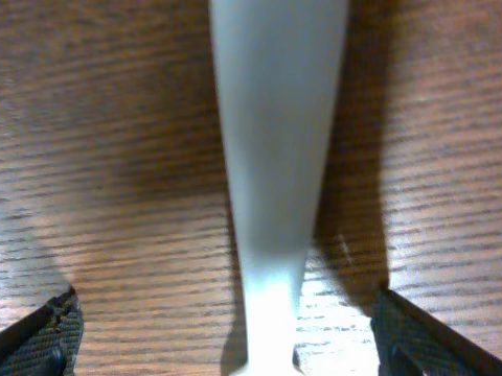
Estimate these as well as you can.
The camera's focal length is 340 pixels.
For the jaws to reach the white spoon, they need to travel 0 in to the right, 3 in up and 0 in back.
